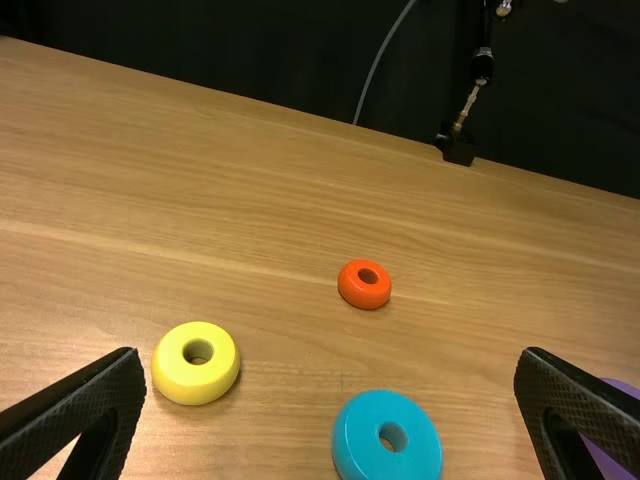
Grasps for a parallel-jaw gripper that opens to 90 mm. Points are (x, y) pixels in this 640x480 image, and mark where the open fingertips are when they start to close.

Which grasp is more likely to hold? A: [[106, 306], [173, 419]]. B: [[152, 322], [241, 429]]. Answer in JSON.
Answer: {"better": "B", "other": "slips"}

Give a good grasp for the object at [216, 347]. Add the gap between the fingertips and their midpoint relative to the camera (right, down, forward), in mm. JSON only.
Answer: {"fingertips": [[132, 370], [255, 372]], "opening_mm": 69, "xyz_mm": [-74, 78, 227]}

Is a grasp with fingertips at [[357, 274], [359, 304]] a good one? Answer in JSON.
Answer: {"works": false, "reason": "too_narrow"}

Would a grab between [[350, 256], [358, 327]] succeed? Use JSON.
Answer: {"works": true}

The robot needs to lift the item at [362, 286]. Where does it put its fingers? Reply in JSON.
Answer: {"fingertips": [[326, 272], [399, 307]]}

